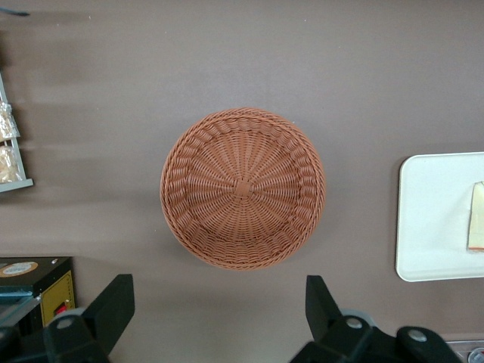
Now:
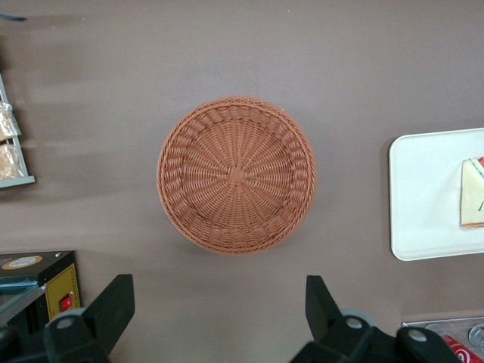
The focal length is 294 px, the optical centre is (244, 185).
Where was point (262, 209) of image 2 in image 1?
[267, 223]
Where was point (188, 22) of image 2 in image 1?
[200, 26]
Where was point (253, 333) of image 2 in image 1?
[251, 347]
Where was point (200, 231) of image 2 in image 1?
[202, 244]
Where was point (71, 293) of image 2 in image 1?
[67, 301]
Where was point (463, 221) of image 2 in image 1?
[470, 245]
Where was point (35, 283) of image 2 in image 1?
[30, 293]
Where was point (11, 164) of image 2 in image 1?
[9, 167]
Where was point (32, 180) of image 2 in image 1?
[30, 183]
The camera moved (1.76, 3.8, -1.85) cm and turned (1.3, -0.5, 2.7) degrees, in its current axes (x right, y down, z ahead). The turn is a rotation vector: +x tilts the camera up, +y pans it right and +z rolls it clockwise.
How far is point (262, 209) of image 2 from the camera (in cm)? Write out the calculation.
In image 1: (267, 223)
Lens distortion: small
With the camera's turn undone = (267, 223) rotated by (-1.3, 0.5, -2.7) degrees = (272, 229)
Parallax in y = 229 - 209 = 20 px
Pixels from centre = 229 - 185 = 44 px
Depth = (focal length · move down - pixels from centre · move ahead) / parallax = (294 · 3.8 - 44 · (-1.85)) / 20 = (1117.2 - (-81.4)) / 20 = 1198.6 / 20 = 59.9 cm
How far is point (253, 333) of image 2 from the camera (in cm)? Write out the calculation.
In image 1: (251, 347)
Lens distortion: small
With the camera's turn undone = (251, 347) rotated by (-1.3, 0.5, -2.7) degrees = (262, 355)
Parallax in y = 355 - 333 = 22 px
Pixels from centre = 355 - 185 = 170 px
Depth = (focal length · move down - pixels from centre · move ahead) / parallax = (294 · 3.8 - 170 · (-1.85)) / 22 = (1117.2 - (-314.5)) / 22 = 1431.7 / 22 = 65.1 cm
